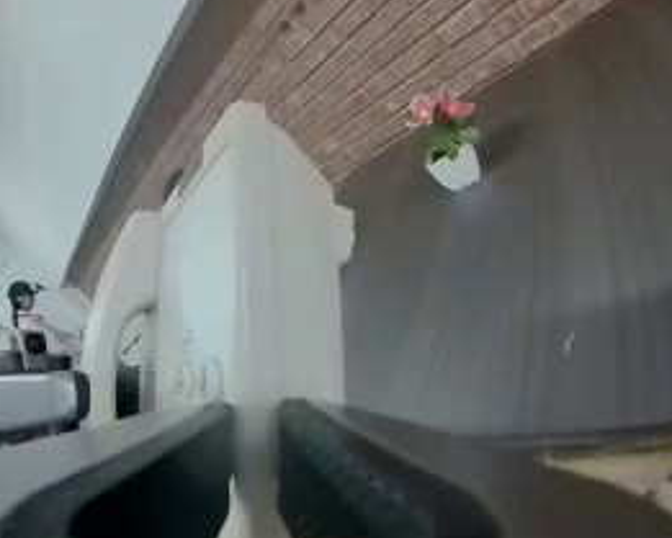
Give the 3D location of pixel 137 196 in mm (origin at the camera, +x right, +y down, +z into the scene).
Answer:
(-1052, -373, 1861)

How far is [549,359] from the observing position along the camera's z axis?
33.4cm

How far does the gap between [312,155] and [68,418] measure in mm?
1157

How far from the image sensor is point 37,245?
3057 millimetres

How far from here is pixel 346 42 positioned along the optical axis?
2.936ft

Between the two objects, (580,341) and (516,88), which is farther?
(516,88)

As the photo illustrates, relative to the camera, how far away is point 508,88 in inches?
29.40

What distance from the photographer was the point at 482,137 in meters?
0.696

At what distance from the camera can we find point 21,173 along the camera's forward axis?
2002 millimetres

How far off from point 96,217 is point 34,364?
8.152 feet

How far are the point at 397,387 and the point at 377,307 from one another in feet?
0.514

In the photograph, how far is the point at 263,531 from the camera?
4.46 inches

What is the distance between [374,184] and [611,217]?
639mm

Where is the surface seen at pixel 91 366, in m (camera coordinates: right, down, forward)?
(-0.118, 0.052, 0.167)

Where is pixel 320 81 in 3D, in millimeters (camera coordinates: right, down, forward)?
(-30, -522, 1005)

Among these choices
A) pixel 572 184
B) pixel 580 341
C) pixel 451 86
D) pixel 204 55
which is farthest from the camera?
pixel 204 55

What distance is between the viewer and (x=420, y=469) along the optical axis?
0.073m

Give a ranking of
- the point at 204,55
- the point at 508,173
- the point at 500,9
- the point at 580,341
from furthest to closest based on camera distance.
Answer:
the point at 204,55, the point at 500,9, the point at 508,173, the point at 580,341

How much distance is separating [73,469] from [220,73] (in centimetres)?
126.5

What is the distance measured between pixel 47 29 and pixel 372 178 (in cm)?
129.4

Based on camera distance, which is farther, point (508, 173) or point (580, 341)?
point (508, 173)

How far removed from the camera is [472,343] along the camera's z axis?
414mm

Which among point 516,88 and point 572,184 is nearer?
point 572,184
